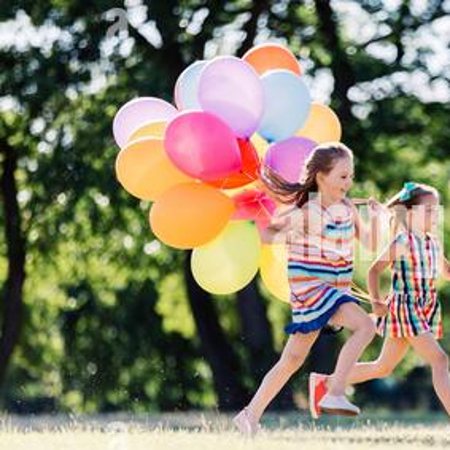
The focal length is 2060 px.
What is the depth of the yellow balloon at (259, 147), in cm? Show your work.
Opposite edges: (252, 134), (264, 158)
Actual size ≈ 17.9 cm
Size in pixels = √((264 - 252)² + (158 - 134)²) = 27 px
Depth = focal length · actual size / size in pixels = 2060 · 17.9 / 27 = 1365.7 cm
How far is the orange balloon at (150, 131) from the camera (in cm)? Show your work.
Opposite edges: (129, 136), (164, 131)
Actual size ≈ 23.8 cm
Size in pixels = √((164 - 129)² + (136 - 131)²) = 35 px
Depth = focal length · actual size / size in pixels = 2060 · 23.8 / 35 = 1400.8 cm
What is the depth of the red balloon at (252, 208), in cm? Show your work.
Opposite edges: (234, 208), (276, 208)
Actual size ≈ 27.4 cm
Size in pixels = 276 - 234 = 42 px
Depth = focal length · actual size / size in pixels = 2060 · 27.4 / 42 = 1343.9 cm
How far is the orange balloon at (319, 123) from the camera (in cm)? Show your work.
Opposite edges: (305, 121), (341, 136)
Actual size ≈ 27.9 cm
Size in pixels = √((341 - 305)² + (136 - 121)²) = 39 px
Depth = focal length · actual size / size in pixels = 2060 · 27.9 / 39 = 1473.7 cm
